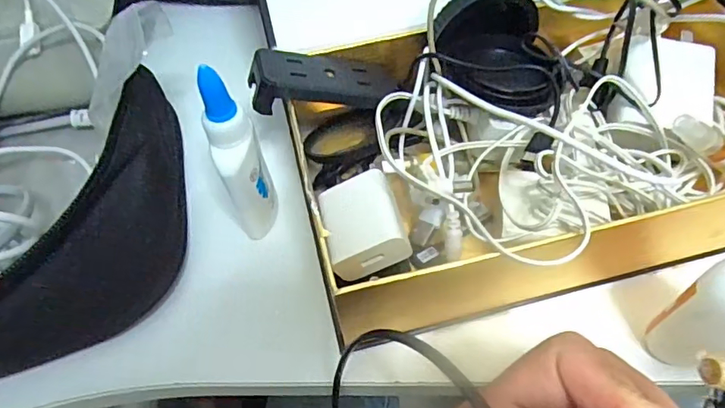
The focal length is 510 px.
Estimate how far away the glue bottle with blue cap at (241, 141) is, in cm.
24.7
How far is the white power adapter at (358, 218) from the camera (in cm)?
25.5
